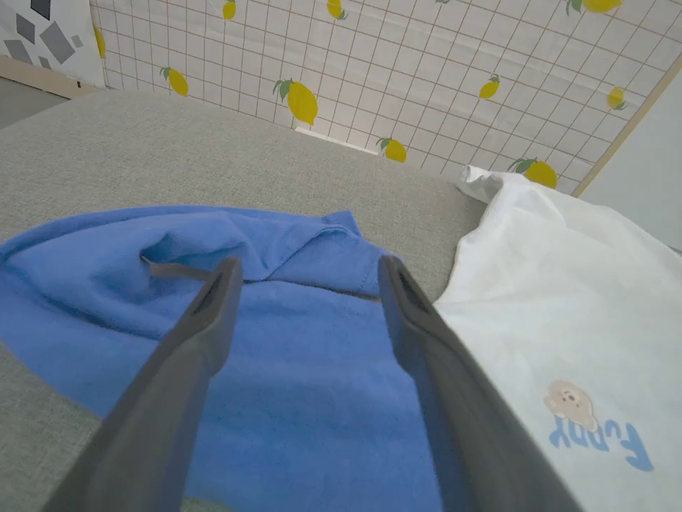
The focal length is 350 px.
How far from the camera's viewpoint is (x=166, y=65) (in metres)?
0.845

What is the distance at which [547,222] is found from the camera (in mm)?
294

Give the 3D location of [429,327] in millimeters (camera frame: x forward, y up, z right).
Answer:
(97, -19, 23)

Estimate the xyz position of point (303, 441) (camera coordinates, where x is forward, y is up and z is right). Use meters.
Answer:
(0.138, -0.073, -0.015)

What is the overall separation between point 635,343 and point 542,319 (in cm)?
6.6

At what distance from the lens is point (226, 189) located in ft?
0.838

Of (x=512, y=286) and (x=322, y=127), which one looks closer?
(x=512, y=286)

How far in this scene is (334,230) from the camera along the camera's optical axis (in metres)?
0.215

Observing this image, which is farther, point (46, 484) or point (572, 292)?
point (572, 292)

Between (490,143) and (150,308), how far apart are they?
2.818 ft

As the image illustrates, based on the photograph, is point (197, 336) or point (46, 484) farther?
point (46, 484)

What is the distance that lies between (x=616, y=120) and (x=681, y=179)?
1.354 ft

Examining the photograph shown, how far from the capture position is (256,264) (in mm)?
183

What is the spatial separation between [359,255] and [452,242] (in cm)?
10.4

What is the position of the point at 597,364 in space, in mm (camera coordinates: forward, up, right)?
(227, -65, 153)

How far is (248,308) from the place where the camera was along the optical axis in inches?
6.83

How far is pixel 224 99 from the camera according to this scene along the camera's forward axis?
0.871 meters

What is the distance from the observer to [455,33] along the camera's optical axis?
713 mm

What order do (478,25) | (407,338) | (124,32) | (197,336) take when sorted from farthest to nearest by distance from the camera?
(124,32), (478,25), (407,338), (197,336)

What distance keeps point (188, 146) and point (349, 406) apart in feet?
0.827

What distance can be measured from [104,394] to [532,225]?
30.2cm

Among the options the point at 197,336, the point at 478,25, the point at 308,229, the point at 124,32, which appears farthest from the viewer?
the point at 124,32

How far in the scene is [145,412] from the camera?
0.062 metres
